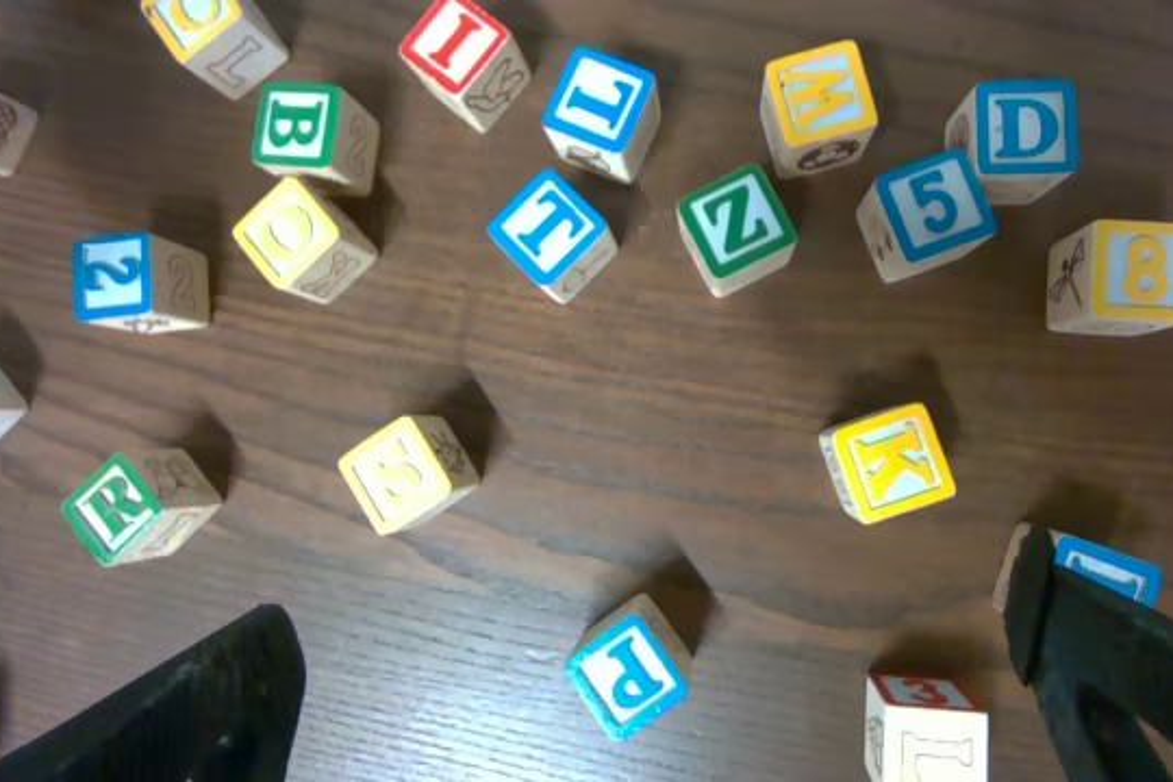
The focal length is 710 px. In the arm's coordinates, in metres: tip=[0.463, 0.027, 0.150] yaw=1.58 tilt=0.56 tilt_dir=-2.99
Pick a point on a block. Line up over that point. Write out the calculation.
Block: pixel (1126, 263)
Going straight down, the gripper lands at: (679, 539)
Error right in the image ≈ 0.137 m
Error up in the image ≈ 0.087 m
Image right, in the arm's axes = (cos(yaw), sin(yaw)) = (cos(1.58), sin(1.58)) = (-0.009, 1.000)
Image up, in the arm's axes = (-sin(yaw), cos(yaw)) = (-1.000, -0.009)
Move = error right · image right + error up · image up = 0.137 · (-0.009, 1.000) + 0.087 · (-1.000, -0.009) = (-0.088, 0.136) m
Goal = tip + move = (0.463, 0.027) + (-0.088, 0.136) = (0.375, 0.163) m
Distance to move = √((-0.088)² + 0.136²) = 0.162 m
Lined up before moving (within 0.02 m)? 0.162 ≥ 0.02, so no
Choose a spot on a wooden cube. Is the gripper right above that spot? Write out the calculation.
Wooden cube: pixel (146, 500)
Going straight down, the gripper lands at: (679, 539)
Error right in the image ≈ -0.180 m
Error up in the image ≈ 0.013 m
Image right, in the arm's axes = (cos(yaw), sin(yaw)) = (cos(1.58), sin(1.58)) = (-0.009, 1.000)
Image up, in the arm's axes = (-sin(yaw), cos(yaw)) = (-1.000, -0.009)
Move = error right · image right + error up · image up = -0.180 · (-0.009, 1.000) + 0.013 · (-1.000, -0.009) = (-0.011, -0.180) m
Goal = tip + move = (0.463, 0.027) + (-0.011, -0.180) = (0.452, -0.153) m
Distance to move = √((-0.011)² + (-0.180)²) = 0.180 m
Lined up (within 0.02 m)? 0.180 ≥ 0.02, so no
